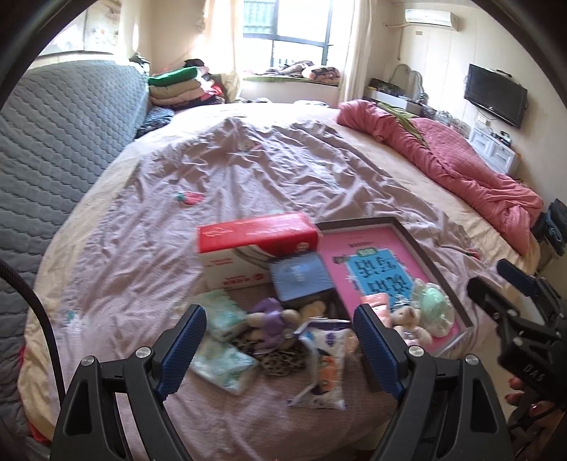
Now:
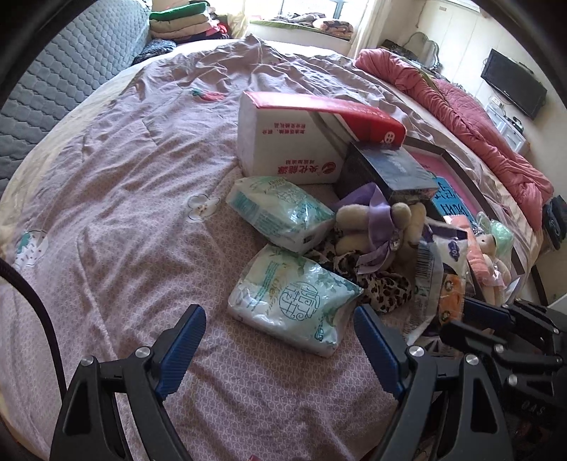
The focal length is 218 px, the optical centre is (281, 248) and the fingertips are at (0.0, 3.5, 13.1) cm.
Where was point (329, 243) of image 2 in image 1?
[246, 333]
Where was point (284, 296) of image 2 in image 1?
[213, 363]
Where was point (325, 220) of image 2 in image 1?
[238, 323]
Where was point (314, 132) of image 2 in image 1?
[239, 261]
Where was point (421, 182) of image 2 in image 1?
[316, 286]
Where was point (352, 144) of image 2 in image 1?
[268, 262]
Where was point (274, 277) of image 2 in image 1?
[210, 353]
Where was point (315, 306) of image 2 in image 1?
[225, 370]
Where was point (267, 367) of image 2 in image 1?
[206, 397]
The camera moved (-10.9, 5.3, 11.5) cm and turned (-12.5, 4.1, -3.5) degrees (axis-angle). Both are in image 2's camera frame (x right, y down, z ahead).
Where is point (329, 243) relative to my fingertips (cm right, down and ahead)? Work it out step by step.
Match in image 1: (246, 333)
Lens distortion: small
With the camera's turn undone = (246, 333) rotated by (12.5, -4.1, 3.5) degrees = (229, 280)
Parallax in x = 229 - 329 = -100 px
Pixels from centre = 229 - 281 = -52 px
Depth = (focal length × move right - pixels from centre × move ahead) / parallax = (218 × (-10.9) - (-52) × 11.5) / (-100) = (-2376.2 - (-598)) / (-100) = -1778.2 / (-100) = 17.8 cm
Right of the camera = (x - centre x) × depth / focal length = (329 - 281) × 17.8 / 218 = 3.9 cm
Down from the camera = (y - centre y) × depth / focal length = (243 - 248) × 17.8 / 218 = -0.4 cm
Offset = (right, down, depth) - fingertips = (3.9, -0.4, 17.8) - (0.0, 3.5, 13.1) = (3.9, -3.9, 4.7) cm
Between the fingers? no
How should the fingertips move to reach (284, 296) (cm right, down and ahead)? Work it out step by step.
Match in image 1: (213, 363)
Lens distortion: too large to triangulate
Depth by eye ≈ 13.3 cm
Right of the camera = (x - centre x) × depth / focal length = (284 - 281) × 13.3 / 218 = 0.2 cm
Down from the camera = (y - centre y) × depth / focal length = (296 - 248) × 13.3 / 218 = 2.9 cm
Offset = (right, down, depth) - fingertips = (0.2, 2.9, 13.3) - (0.0, 3.5, 13.1) = (0.2, -0.6, 0.2) cm
Between the fingers? yes
